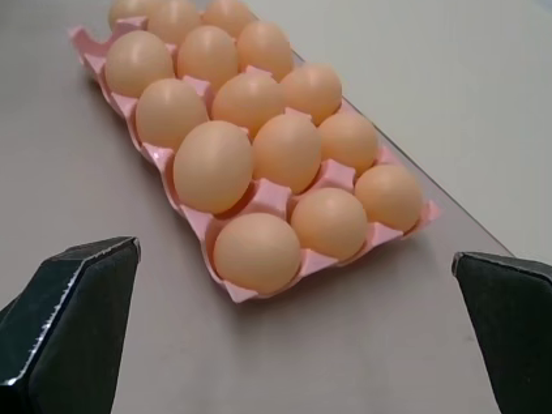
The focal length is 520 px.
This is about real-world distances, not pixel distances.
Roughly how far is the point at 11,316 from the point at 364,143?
25.9 centimetres

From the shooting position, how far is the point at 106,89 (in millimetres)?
323

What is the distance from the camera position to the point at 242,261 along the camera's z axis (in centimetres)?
24.0

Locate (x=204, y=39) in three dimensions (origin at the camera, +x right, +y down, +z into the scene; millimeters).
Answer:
(-45, -106, 329)

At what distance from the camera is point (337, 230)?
0.255 metres

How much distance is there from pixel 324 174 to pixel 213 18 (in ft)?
0.484

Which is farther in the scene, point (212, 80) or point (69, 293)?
point (212, 80)

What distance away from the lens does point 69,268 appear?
0.071m

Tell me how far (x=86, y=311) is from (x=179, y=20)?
306 mm

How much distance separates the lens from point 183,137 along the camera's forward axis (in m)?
0.284

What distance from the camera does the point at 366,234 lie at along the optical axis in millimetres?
265

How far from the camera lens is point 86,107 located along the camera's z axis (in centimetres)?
35.5

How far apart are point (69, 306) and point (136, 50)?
271 mm

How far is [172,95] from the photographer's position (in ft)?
0.940

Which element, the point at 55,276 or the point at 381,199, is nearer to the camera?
the point at 55,276

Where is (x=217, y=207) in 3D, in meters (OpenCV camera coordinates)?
(-0.029, 0.000, 0.257)

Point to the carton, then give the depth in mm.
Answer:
[242,294], 233 mm

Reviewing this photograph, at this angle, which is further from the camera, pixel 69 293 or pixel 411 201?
pixel 411 201
